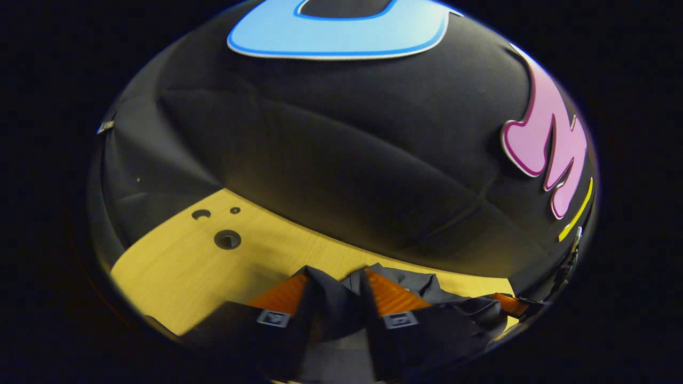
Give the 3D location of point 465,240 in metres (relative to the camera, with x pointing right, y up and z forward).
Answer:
(0.217, -0.088, 0.233)

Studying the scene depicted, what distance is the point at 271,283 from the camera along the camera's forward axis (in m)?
0.215

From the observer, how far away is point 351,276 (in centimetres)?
27.3

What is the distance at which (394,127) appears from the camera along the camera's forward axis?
0.519 ft

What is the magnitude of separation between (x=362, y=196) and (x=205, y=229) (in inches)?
11.71

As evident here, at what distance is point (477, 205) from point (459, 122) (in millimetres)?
134

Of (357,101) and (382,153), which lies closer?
(357,101)

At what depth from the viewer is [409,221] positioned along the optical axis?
0.793 ft

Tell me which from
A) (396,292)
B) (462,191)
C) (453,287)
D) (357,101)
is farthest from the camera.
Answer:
(453,287)

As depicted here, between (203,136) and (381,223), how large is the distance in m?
0.382

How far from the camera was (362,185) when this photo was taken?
0.223m

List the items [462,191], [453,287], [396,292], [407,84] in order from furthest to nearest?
[453,287] > [462,191] > [407,84] > [396,292]

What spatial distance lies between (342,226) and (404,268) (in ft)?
0.598

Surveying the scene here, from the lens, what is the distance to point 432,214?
0.219m

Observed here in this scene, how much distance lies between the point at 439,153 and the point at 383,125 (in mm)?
72

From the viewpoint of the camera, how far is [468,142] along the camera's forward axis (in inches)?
5.51

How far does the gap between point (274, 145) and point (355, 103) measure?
0.127m

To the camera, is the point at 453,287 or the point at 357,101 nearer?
the point at 357,101

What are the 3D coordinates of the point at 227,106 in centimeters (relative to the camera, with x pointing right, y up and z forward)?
(-17.0, 15.2, 17.9)

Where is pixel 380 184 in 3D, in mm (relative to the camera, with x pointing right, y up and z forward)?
(50, 16, 213)

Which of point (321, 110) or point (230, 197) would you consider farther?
point (230, 197)

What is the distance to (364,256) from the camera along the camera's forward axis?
33.3 centimetres

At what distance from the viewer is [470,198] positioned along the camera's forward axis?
0.598 ft
